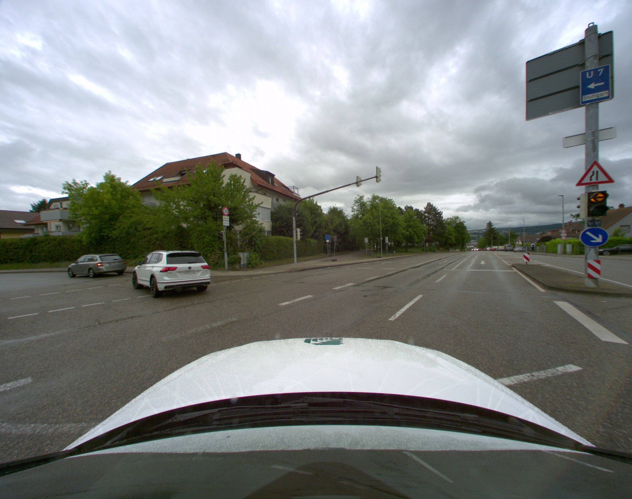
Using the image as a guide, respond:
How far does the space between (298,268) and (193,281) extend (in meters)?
10.1

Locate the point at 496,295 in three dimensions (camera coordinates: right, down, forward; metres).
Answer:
(5.16, 1.38, 6.94)

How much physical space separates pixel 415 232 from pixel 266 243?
43.4 m

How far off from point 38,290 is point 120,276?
14.1 ft

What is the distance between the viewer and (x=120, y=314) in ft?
19.7

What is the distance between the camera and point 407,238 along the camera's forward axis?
180 ft

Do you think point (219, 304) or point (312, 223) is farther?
point (312, 223)

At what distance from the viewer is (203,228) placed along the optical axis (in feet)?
55.9

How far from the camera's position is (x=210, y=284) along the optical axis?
8717 mm

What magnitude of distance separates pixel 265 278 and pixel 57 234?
119 feet

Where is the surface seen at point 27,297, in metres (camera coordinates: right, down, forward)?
(-10.77, 1.78, 8.69)

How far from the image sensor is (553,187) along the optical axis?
7.80 m

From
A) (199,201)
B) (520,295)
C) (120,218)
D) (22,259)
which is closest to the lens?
(520,295)

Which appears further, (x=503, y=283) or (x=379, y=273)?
(x=379, y=273)

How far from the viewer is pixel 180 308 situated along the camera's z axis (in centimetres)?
658

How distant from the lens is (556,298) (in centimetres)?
642

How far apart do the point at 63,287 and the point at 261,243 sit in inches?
439

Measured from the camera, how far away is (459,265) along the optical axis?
1754cm

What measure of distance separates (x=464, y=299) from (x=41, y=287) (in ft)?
58.7

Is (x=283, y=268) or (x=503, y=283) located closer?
(x=503, y=283)

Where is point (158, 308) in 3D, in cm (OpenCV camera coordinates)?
(-468, 173, 684)

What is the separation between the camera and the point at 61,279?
14.3m

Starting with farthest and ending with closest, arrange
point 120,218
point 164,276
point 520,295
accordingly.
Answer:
point 120,218 > point 164,276 > point 520,295
